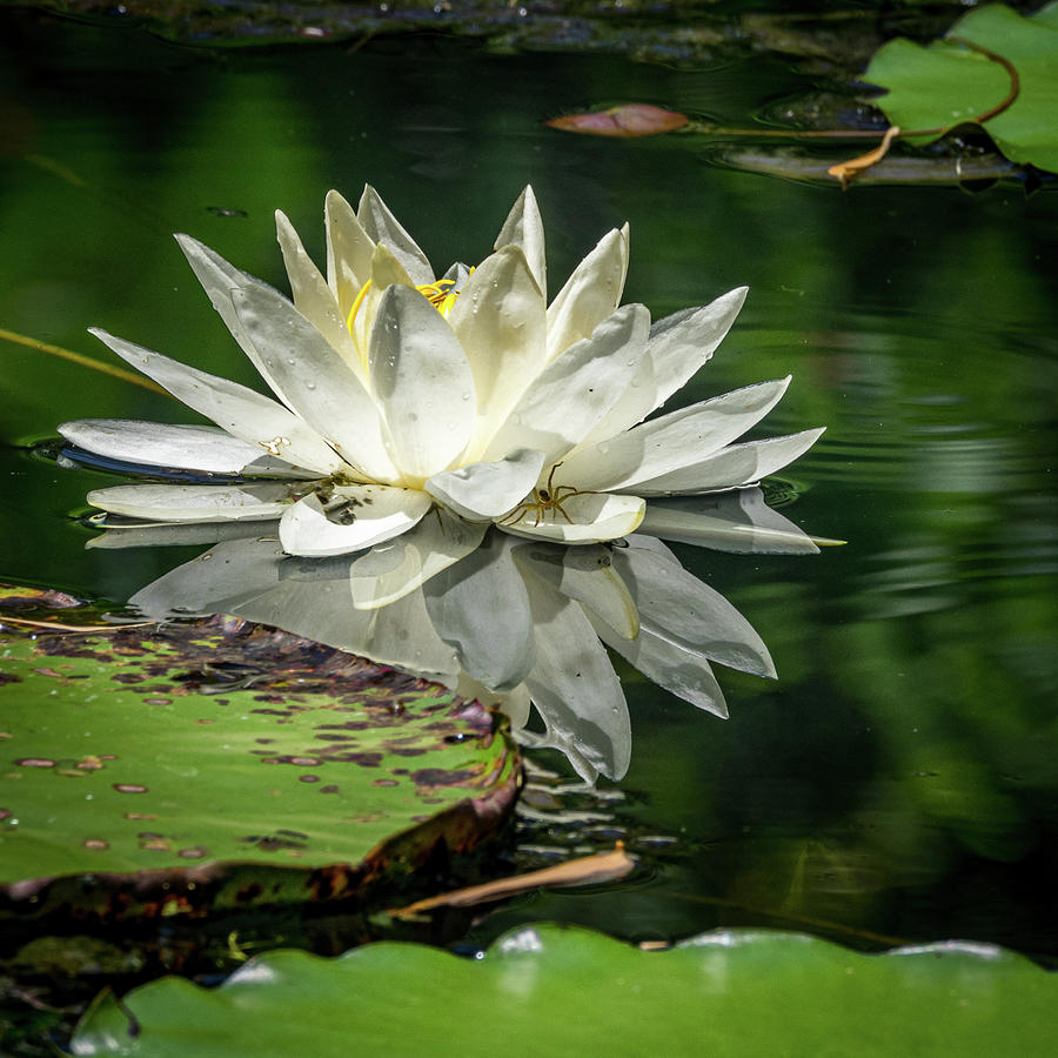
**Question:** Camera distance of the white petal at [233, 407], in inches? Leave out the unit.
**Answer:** 18.0

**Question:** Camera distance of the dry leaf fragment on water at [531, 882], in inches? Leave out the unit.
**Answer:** 13.8

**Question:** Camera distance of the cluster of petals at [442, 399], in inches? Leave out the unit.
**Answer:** 17.0

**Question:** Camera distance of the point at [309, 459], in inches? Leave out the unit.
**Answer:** 18.0

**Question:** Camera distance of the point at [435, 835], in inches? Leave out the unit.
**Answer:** 13.7

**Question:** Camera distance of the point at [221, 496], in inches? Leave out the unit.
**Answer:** 18.3

